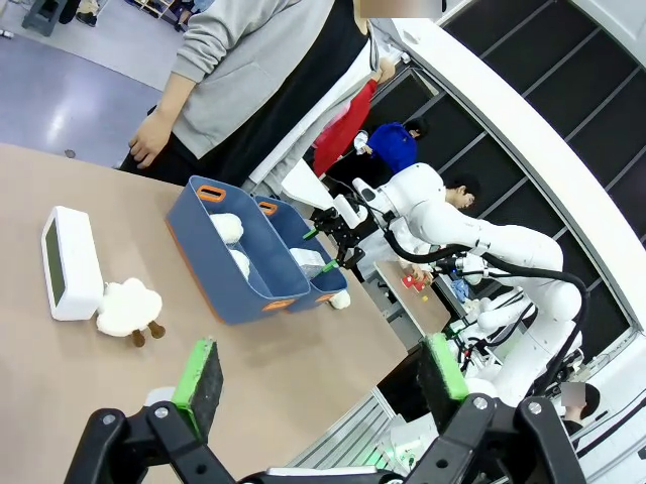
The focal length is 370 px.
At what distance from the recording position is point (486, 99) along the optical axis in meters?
3.807

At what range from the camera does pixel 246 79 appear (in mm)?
758

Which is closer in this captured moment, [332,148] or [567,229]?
[332,148]

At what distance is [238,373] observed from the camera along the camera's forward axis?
536 mm

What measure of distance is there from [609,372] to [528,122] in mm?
2989

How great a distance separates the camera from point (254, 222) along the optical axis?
2.594ft

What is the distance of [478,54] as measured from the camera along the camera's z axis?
3785mm

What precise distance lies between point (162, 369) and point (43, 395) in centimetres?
17.4

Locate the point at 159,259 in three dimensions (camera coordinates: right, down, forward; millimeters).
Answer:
(-270, 20, 567)

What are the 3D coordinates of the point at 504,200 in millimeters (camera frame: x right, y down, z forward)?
(2145, -558, 3946)

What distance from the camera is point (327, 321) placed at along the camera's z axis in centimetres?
87.6

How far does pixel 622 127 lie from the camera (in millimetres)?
2996

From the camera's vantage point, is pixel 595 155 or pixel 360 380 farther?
pixel 595 155

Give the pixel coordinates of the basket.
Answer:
(285, 230)

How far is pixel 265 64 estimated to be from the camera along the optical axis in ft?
2.448

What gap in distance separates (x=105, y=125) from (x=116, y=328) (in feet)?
7.152

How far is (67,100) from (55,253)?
7.175 ft

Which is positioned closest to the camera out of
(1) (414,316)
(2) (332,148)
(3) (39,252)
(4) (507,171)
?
(3) (39,252)
